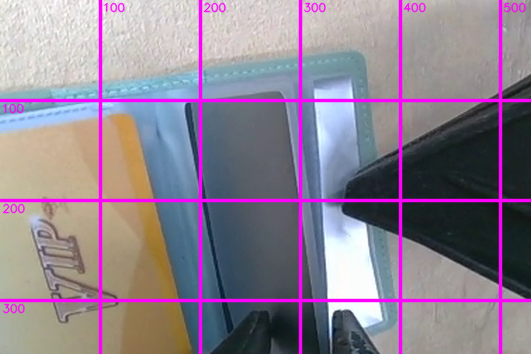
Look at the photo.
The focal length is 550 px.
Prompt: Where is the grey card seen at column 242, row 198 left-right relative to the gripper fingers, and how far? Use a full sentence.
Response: For the fingers to line up with the grey card seen at column 242, row 198, the hand should shift 1.5 cm to the left.

